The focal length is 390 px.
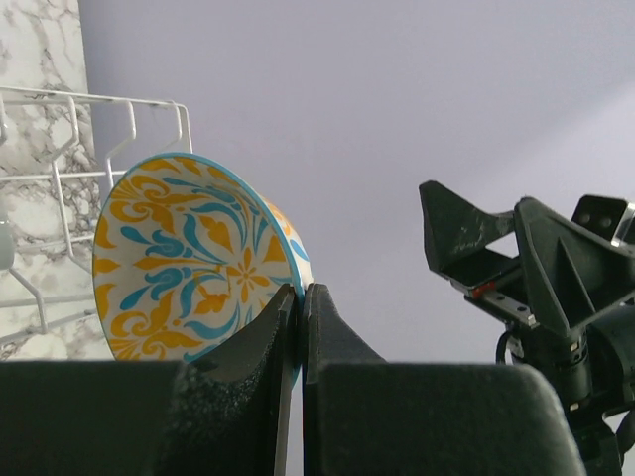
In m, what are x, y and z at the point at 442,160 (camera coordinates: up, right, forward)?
(0.133, 0.193, 0.620)

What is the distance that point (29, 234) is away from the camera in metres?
0.42

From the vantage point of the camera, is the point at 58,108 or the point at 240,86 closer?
the point at 58,108

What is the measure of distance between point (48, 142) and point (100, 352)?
292 mm

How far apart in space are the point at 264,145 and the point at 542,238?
47.8cm

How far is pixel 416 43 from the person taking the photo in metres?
0.60

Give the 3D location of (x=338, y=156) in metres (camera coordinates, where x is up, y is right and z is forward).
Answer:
(0.139, 0.028, 0.620)

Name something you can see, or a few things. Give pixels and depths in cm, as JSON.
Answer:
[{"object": "floral bowl", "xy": [190, 269], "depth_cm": 20.8}]

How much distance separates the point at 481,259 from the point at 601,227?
10.1 cm

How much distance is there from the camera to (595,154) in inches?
24.28

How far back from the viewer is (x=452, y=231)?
0.32m

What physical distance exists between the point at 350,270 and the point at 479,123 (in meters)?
0.31

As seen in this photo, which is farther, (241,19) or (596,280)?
(241,19)

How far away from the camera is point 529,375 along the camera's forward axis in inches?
1.44

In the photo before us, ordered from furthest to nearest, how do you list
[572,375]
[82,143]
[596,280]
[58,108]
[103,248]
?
[82,143]
[58,108]
[572,375]
[596,280]
[103,248]

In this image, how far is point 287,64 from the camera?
598mm

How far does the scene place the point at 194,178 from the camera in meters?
0.17

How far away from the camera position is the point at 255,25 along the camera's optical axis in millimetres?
586
